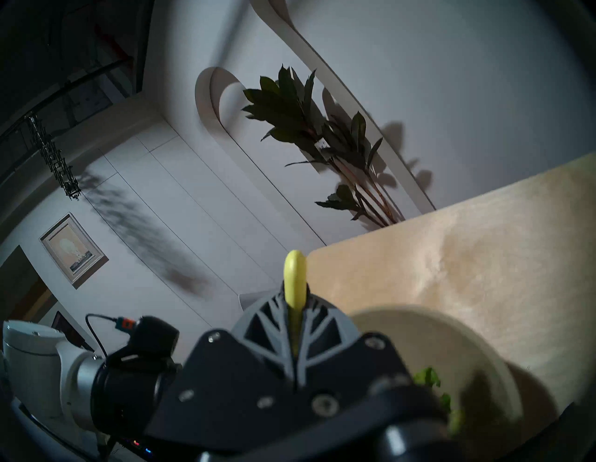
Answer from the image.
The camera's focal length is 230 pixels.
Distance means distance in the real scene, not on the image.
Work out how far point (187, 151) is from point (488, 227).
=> 2.792 m
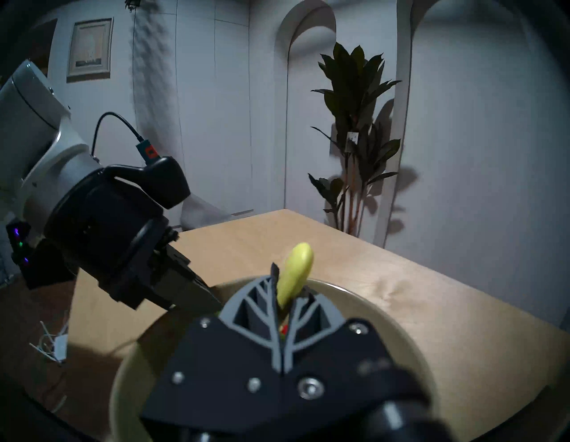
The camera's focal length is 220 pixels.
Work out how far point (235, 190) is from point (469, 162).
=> 2.240 m
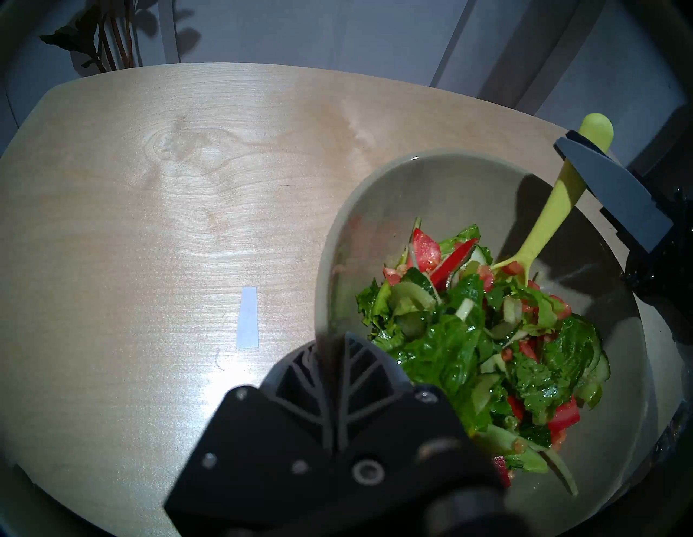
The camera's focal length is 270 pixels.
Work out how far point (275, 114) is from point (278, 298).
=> 0.228 m
